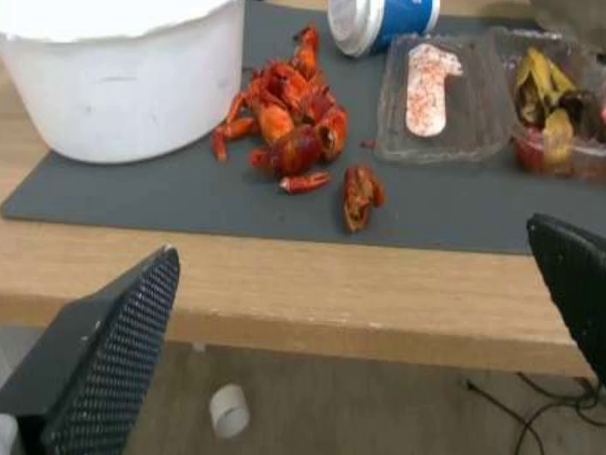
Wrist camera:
Operator: Guess how far the spot at 171,398 is from the lens. Measure in centimeters. Digits only.
Robot: 116.1
Operator: Guess how far the spot at 536,298 is from the lens. Measure in centimeters. Digits only.
Robot: 25.2
Operator: Guess how far the spot at 463,87 is from the lens. Measure in centimeters. Digits only.
Robot: 39.5
Operator: Guess how far the spot at 262,8 is from the lens. Measure in centimeters. Digits only.
Robot: 59.1
